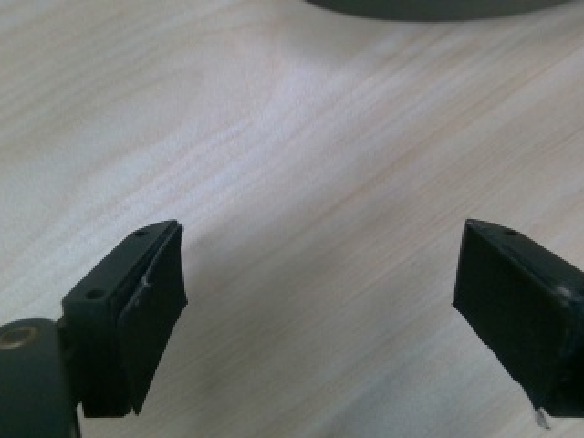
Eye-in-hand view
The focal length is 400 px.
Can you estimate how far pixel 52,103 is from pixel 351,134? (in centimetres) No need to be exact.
9 centimeters
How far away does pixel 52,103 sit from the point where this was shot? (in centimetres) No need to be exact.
12 centimeters
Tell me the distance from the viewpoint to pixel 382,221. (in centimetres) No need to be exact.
13 centimeters
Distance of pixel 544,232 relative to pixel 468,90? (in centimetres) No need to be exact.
6 centimeters
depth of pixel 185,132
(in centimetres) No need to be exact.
12 centimeters
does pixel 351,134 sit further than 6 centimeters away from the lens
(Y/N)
Y
